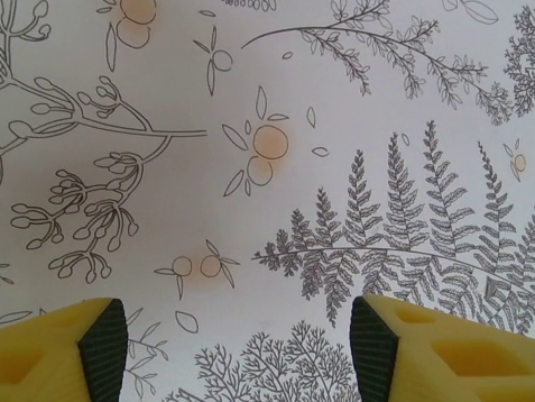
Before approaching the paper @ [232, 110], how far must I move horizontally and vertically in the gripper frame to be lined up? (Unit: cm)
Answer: Move 0.1 cm to the left and 2.4 cm up.
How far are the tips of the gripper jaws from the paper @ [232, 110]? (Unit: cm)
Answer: Close to 6.5 cm.
